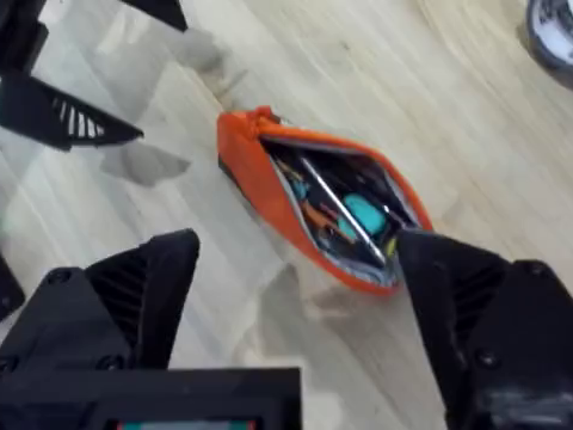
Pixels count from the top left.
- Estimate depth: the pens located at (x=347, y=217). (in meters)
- around 0.40 m
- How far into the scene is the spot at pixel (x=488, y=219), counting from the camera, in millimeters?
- around 428 mm
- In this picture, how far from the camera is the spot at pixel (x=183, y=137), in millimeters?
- around 474 mm
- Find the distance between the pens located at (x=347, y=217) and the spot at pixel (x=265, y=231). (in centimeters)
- around 10 cm
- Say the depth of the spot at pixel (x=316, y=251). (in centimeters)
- around 35 cm
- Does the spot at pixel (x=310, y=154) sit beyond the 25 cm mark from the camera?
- yes
